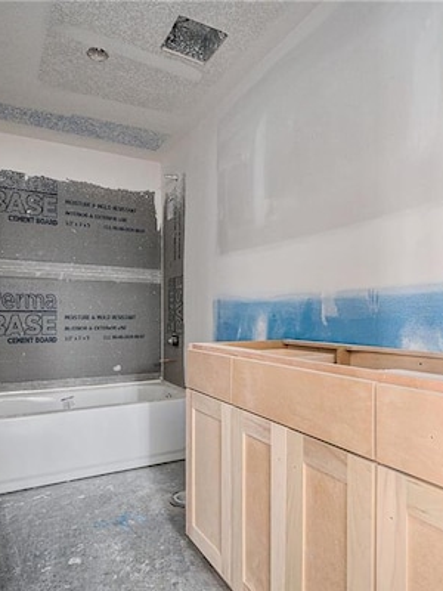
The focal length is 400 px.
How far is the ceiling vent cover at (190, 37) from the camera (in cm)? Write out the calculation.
Endpoints: (170, 29), (220, 48)
Actual span ≈ 28.1 cm
Apparent span = √((220 - 170)² + (48 - 29)²) = 53 px
Distance from the camera = focal length × actual span / apparent span = 400 × 28.1 / 53 = 212.1 cm
